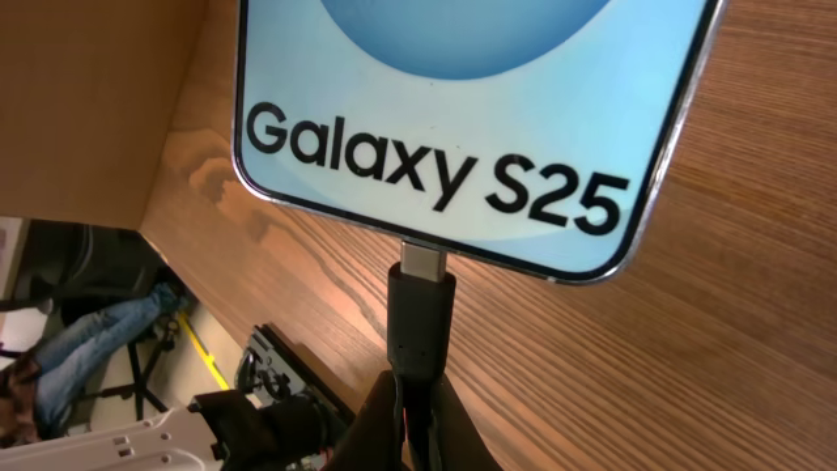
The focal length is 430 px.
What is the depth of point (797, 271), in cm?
27.3
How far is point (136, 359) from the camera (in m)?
2.40
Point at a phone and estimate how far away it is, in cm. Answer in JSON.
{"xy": [463, 123], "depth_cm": 6.3}
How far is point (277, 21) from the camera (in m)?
0.07
